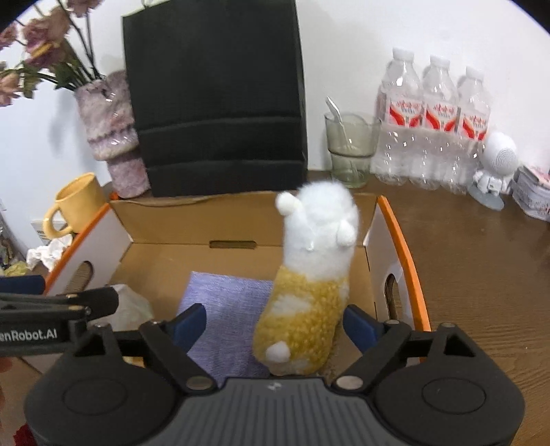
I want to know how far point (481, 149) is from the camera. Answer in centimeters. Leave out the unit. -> 30.1
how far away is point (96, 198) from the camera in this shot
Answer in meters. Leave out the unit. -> 0.371
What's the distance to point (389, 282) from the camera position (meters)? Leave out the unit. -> 0.207
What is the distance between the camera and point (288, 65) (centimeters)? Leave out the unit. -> 24.0
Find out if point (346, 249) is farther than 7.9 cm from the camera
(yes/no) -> yes
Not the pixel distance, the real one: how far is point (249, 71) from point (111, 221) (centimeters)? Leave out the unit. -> 25.9
